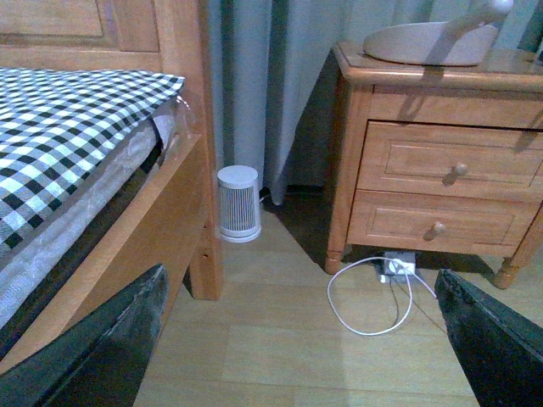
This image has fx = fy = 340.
| jaw tips to the black-and-white checked sheet seen at (69,127) forward along the gripper's axis | 197 mm |
| the black-and-white checked sheet seen at (69,127) left or right of hand | left |
